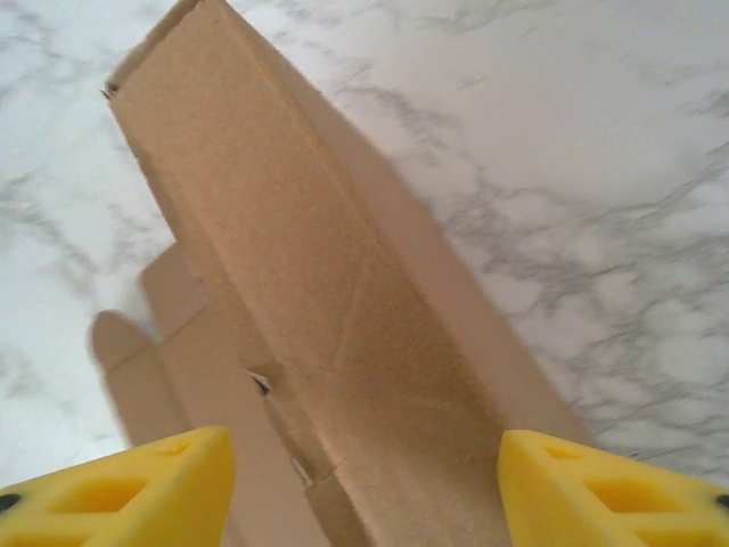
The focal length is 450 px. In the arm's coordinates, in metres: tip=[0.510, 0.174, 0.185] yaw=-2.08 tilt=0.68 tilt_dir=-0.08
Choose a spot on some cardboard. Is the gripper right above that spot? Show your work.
Cardboard: pixel (350, 350)
Going straight down, the gripper lands at: (389, 437)
Error right in the image ≈ -0.009 m
Error up in the image ≈ 0.021 m
Image right, in the arm's axes = (cos(yaw), sin(yaw)) = (cos(-2.08), sin(-2.08)) = (-0.487, -0.873)
Image up, in the arm's axes = (-sin(yaw), cos(yaw)) = (0.873, -0.487)
Move = error right × image right + error up × image up = -0.009 × (-0.487, -0.873) + 0.021 × (0.873, -0.487) = (0.023, -0.002) m
Target = tip + move = (0.510, 0.174) + (0.023, -0.002) = (0.533, 0.172) m
Distance to move = √(0.023² + (-0.002)²) = 0.023 m
Lined up (within 0.02 m)? 0.023 ≥ 0.02, so no
